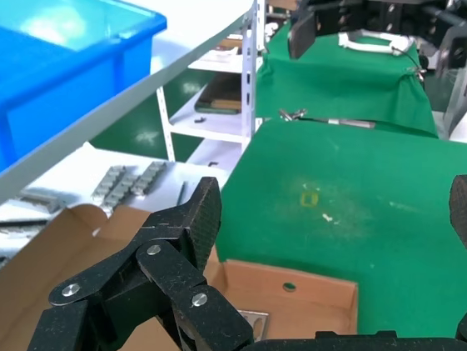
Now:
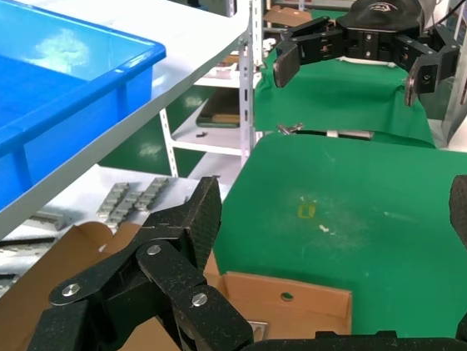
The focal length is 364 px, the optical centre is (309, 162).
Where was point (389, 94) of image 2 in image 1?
[394, 83]
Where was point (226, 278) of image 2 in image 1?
[226, 266]
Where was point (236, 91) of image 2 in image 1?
[237, 75]
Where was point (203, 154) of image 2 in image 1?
[201, 140]
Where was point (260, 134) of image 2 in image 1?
[260, 121]
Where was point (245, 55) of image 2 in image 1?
[249, 36]
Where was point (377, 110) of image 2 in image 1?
[380, 99]
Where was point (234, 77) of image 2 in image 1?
[234, 61]
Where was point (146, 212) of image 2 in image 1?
[143, 197]
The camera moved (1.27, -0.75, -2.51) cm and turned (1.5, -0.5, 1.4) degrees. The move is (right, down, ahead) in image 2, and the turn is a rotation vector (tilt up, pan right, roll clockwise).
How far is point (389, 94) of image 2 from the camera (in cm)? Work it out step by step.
Same point in image 1: (394, 83)
Lens distortion: small
With the camera's turn undone = (394, 83) rotated by (-1.5, 0.5, -1.4) degrees = (395, 91)
Disparity in x = 395 - 389 = 6 px, too small to triangulate
Depth ~ 117.7 cm
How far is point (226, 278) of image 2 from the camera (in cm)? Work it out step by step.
Same point in image 1: (226, 266)
Lens distortion: small
With the camera's turn undone = (226, 266) rotated by (-1.5, 0.5, -1.4) degrees = (231, 278)
Disparity in x = 231 - 226 = 5 px, too small to triangulate
Depth ~ 49.2 cm
